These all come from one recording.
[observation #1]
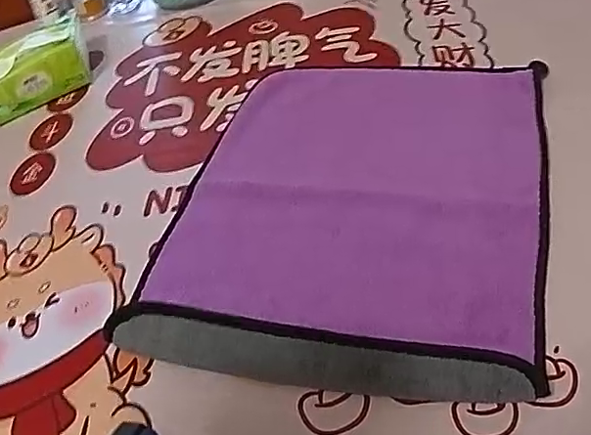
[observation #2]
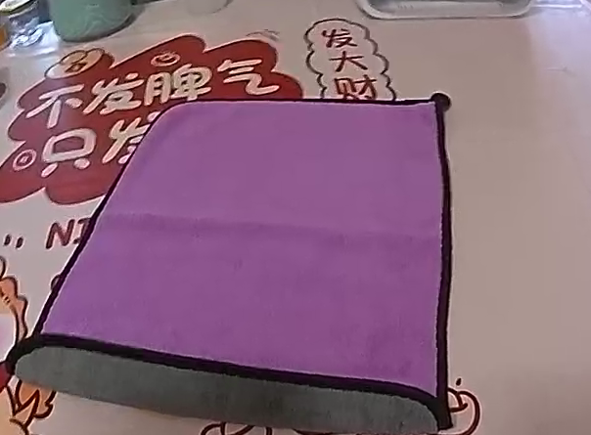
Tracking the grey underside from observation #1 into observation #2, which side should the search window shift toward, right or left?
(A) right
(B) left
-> B
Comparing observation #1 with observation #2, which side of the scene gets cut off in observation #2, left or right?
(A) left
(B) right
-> A
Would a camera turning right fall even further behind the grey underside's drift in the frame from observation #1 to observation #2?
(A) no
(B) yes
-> B
